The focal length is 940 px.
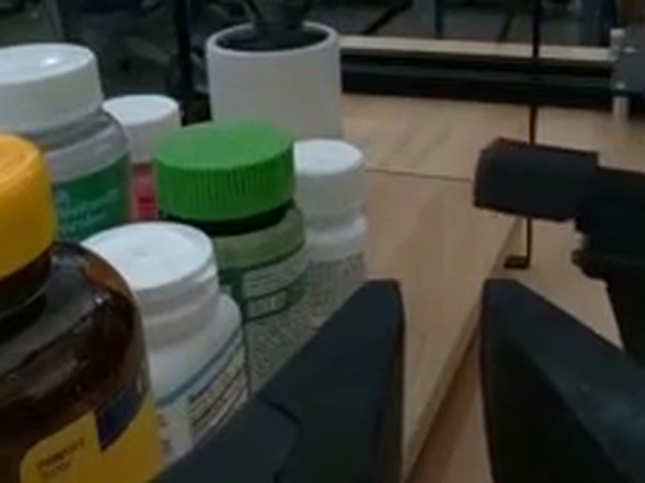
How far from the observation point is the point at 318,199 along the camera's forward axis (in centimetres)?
31.2

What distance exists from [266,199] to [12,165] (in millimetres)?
120

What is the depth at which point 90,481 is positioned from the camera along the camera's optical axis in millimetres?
177

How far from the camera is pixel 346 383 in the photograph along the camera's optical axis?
7.8 centimetres

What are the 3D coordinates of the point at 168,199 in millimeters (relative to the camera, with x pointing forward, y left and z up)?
(284, 46, 13)

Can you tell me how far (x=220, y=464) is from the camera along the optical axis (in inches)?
2.58

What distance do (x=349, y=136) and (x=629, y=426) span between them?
65.3 centimetres

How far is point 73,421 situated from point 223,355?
3.69 inches

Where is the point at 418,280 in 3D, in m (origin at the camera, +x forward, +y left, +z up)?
(0.402, -0.042, -0.016)

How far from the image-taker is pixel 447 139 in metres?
0.692

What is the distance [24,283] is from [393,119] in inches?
23.19

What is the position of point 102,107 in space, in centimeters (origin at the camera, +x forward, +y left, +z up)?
(33.4, 7.8, 4.8)

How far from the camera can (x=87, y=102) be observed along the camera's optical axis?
320 millimetres

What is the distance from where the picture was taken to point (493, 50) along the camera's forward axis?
0.832m

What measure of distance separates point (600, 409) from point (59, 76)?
0.270 meters

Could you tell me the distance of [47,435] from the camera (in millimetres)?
169

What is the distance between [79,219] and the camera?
32.0 cm
